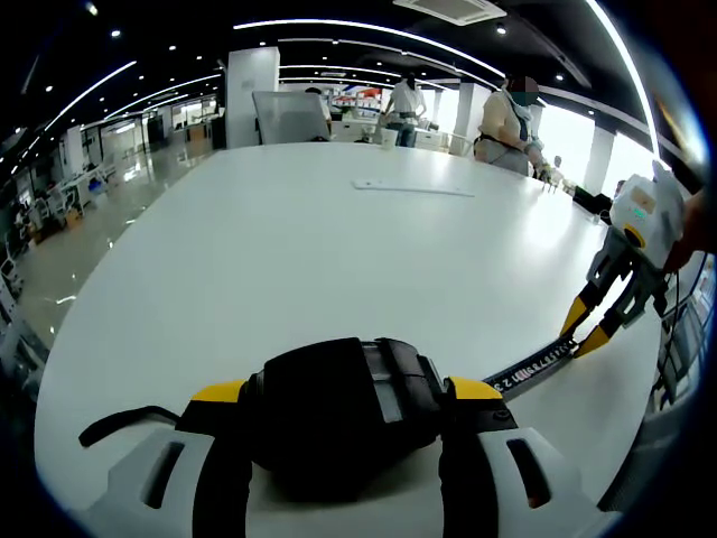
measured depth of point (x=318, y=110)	1.131 m
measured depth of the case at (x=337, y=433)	0.060 m
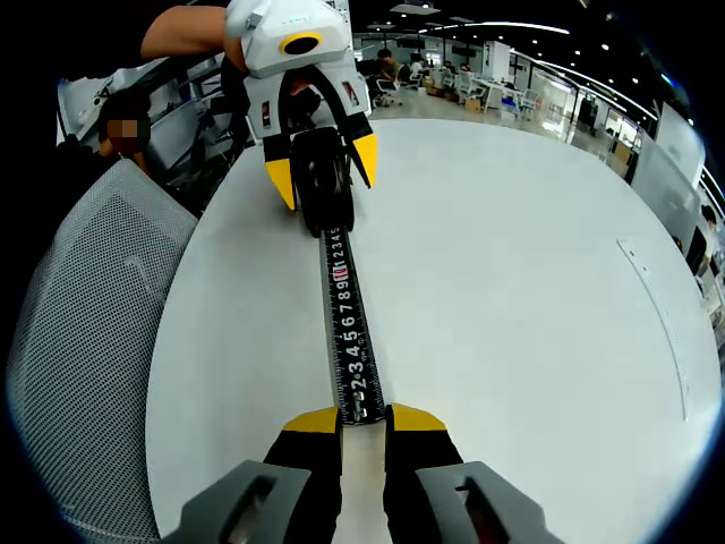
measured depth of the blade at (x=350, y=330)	0.142 m
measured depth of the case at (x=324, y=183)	0.184 m
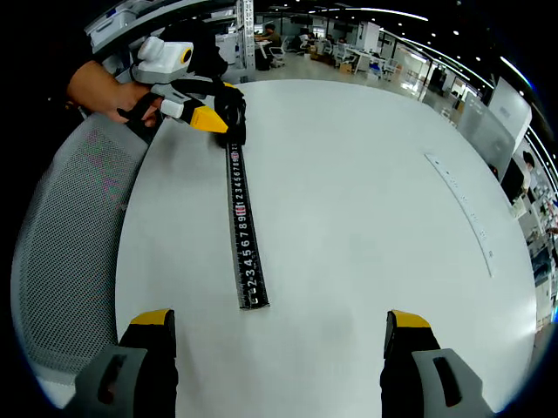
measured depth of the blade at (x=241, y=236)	0.178 m
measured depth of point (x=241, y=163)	0.233 m
